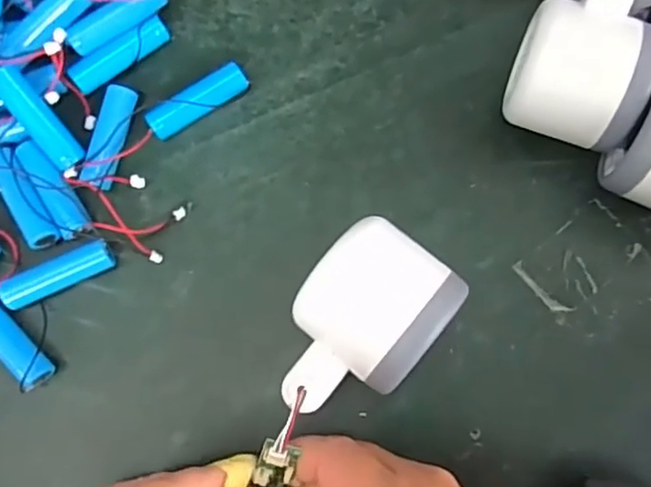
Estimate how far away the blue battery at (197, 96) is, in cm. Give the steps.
Edge pixels: (149, 129), (244, 73)
Physical span ≈ 5.4 cm
Span in the image = √((244 - 149)² + (129 - 73)²) = 110 px
Focal length ≈ 630 px
Distance = focal length × physical span / span in the image = 630 × 5.4 / 110 = 30.9 cm
